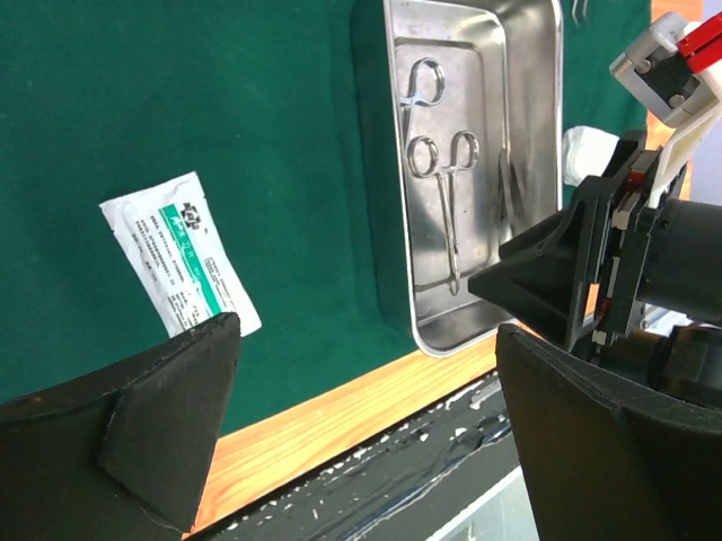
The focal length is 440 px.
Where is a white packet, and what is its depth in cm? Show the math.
Pixel: (161, 224)
Edges: (142, 282), (222, 248)
Size in the image = sqrt((222 - 142)^2 + (282 - 248)^2) = 87 px
Physical size: about 4.3 cm
Depth = focal length * physical size / size in the image = 440 * 4.3 / 87 = 21.7 cm
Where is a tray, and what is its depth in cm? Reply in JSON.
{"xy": [469, 68], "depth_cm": 32.5}
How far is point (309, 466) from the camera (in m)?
0.299
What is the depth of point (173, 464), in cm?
10.2
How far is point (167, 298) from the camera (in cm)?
22.7
